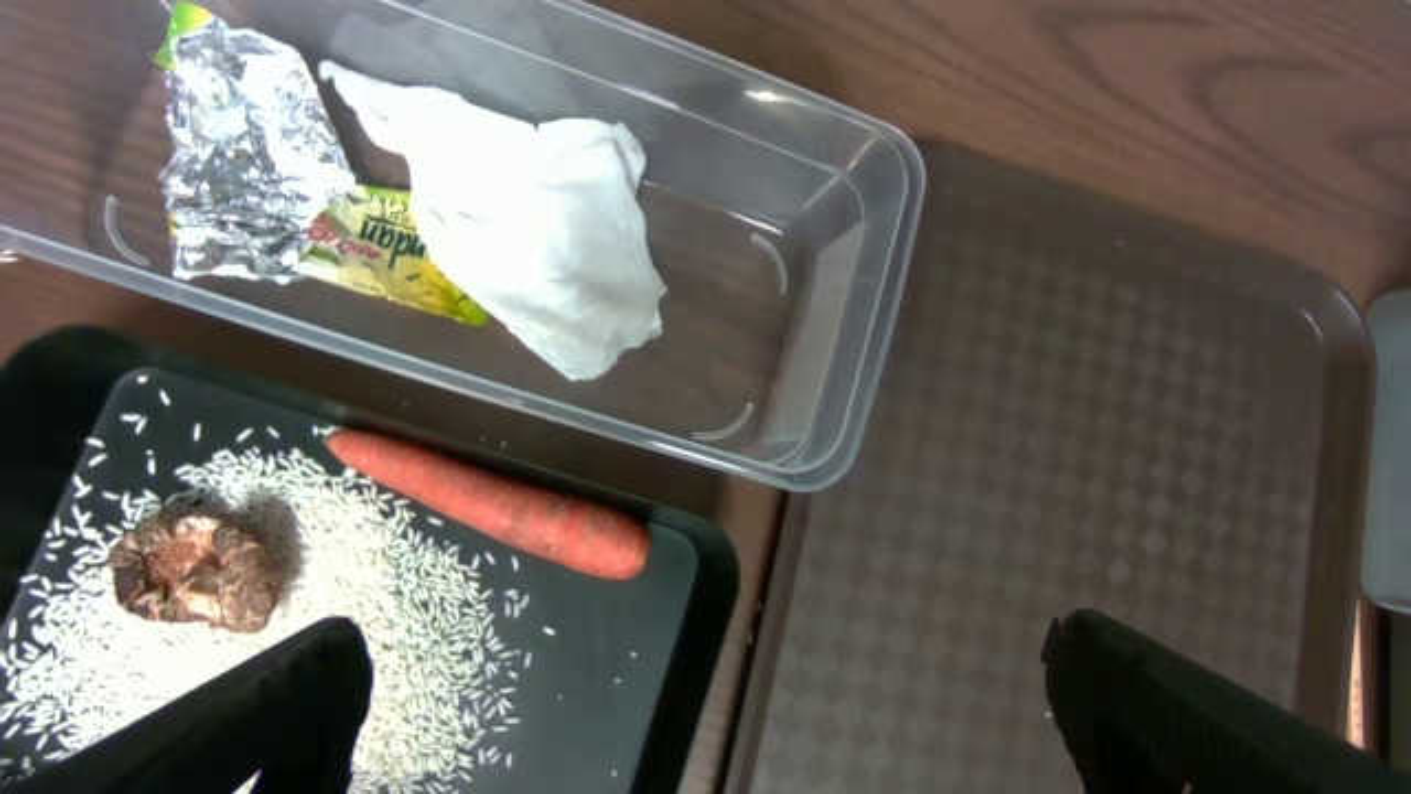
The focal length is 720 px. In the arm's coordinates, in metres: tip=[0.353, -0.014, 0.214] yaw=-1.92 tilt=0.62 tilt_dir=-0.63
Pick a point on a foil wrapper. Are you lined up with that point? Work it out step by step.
Foil wrapper: at (256, 173)
Where the gripper would land if lowered straight down: (609, 545)
Error right in the image ~ -0.144 m
Error up in the image ~ 0.143 m
Image right, in the arm's axes = (cos(yaw), sin(yaw)) = (cos(-1.92), sin(-1.92)) = (-0.342, -0.940)
Image up, in the arm's axes = (-sin(yaw), cos(yaw)) = (0.940, -0.342)
Move = error right * image right + error up * image up = -0.144 * (-0.342, -0.940) + 0.143 * (0.940, -0.342) = (0.184, 0.086) m
New position = tip + move = (0.353, -0.014) + (0.184, 0.086) = (0.537, 0.072) m
Length of the move = sqrt(0.184**2 + 0.086**2) = 0.203 m
Lined up (within 0.02 m)? 0.203 >= 0.02, so no
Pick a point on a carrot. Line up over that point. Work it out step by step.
Carrot: at (561, 528)
Where the gripper would land if lowered straight down: (609, 545)
Error right in the image ~ -0.019 m
Error up in the image ~ 0.006 m
Image right, in the arm's axes = (cos(yaw), sin(yaw)) = (cos(-1.92), sin(-1.92)) = (-0.342, -0.940)
Image up, in the arm's axes = (-sin(yaw), cos(yaw)) = (0.940, -0.342)
Move = error right * image right + error up * image up = -0.019 * (-0.342, -0.940) + 0.006 * (0.940, -0.342) = (0.012, 0.016) m
New position = tip + move = (0.353, -0.014) + (0.012, 0.016) = (0.365, 0.002) m
Length of the move = sqrt(0.012**2 + 0.016**2) = 0.02000 m
Lined up already (within 0.02 m)? 0.02000 >= 0.02, so no
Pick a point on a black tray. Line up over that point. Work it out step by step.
Black tray: at (609, 695)
Where the gripper would land if lowered straight down: (609, 545)
Error right in the image ~ 0.004 m
Error up in the image ~ -0.066 m
Image right, in the arm's axes = (cos(yaw), sin(yaw)) = (cos(-1.92), sin(-1.92)) = (-0.342, -0.940)
Image up, in the arm's axes = (-sin(yaw), cos(yaw)) = (0.940, -0.342)
Move = error right * image right + error up * image up = 0.004 * (-0.342, -0.940) + (-0.066) * (0.940, -0.342) = (-0.063, 0.019) m
New position = tip + move = (0.353, -0.014) + (-0.063, 0.019) = (0.290, 0.005) m
Length of the move = sqrt((-0.063)**2 + 0.019**2) = 0.066 m
Lined up already (within 0.02 m)? 0.066 >= 0.02, so no
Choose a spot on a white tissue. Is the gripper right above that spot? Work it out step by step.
White tissue: at (532, 228)
Where the gripper would land if lowered straight down: (609, 545)
Error right in the image ~ -0.036 m
Error up in the image ~ 0.126 m
Image right, in the arm's axes = (cos(yaw), sin(yaw)) = (cos(-1.92), sin(-1.92)) = (-0.342, -0.940)
Image up, in the arm's axes = (-sin(yaw), cos(yaw)) = (0.940, -0.342)
Move = error right * image right + error up * image up = -0.036 * (-0.342, -0.940) + 0.126 * (0.940, -0.342) = (0.131, -0.009) m
New position = tip + move = (0.353, -0.014) + (0.131, -0.009) = (0.484, -0.023) m
Length of the move = sqrt(0.131**2 + (-0.009)**2) = 0.131 m
Lined up (within 0.02 m)? 0.131 >= 0.02, so no
